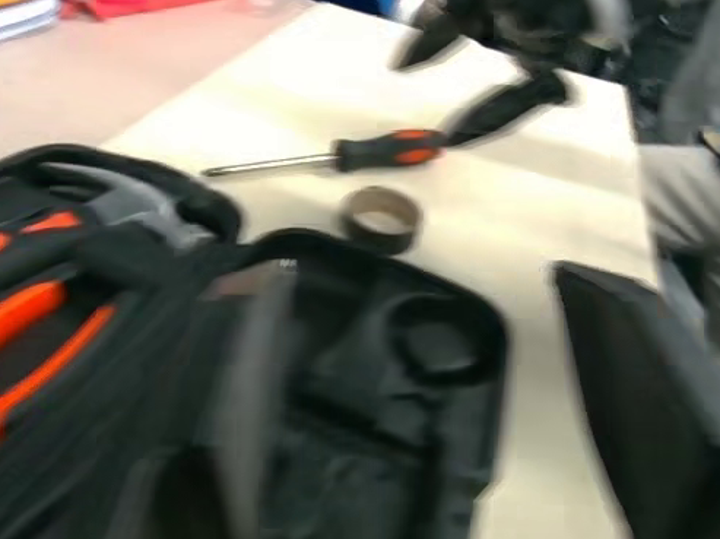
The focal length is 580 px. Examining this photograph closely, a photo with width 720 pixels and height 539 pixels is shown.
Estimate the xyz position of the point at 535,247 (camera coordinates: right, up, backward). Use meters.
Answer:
(0.116, 0.015, -0.383)

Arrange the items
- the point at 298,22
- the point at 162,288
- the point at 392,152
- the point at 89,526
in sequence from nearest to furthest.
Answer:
1. the point at 89,526
2. the point at 162,288
3. the point at 392,152
4. the point at 298,22

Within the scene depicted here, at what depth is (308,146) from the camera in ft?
1.418

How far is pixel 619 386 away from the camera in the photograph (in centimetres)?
8.0

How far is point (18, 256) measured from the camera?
25.4 centimetres

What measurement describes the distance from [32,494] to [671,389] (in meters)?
0.188

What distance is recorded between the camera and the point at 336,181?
40.1cm

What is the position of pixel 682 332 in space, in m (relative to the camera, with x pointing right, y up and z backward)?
(0.042, -0.008, -0.075)

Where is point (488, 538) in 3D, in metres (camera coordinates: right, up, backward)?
(0.049, -0.103, -0.222)

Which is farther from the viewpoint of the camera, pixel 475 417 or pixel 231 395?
pixel 475 417

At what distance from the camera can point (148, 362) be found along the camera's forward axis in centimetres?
22.7

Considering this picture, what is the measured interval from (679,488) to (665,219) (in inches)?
43.74

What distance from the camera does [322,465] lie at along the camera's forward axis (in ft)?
0.701

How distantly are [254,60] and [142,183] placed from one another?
273mm

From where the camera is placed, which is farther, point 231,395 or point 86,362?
point 86,362

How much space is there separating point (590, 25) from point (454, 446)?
0.215 meters

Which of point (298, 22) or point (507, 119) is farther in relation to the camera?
point (298, 22)

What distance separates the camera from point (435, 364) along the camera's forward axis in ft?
0.862

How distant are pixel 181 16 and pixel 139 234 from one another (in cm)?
42.0

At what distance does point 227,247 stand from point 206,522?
0.747ft

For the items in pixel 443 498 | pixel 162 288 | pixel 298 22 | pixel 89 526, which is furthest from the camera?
pixel 298 22

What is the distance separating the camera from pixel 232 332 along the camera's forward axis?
0.074 meters

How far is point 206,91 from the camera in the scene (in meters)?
0.477
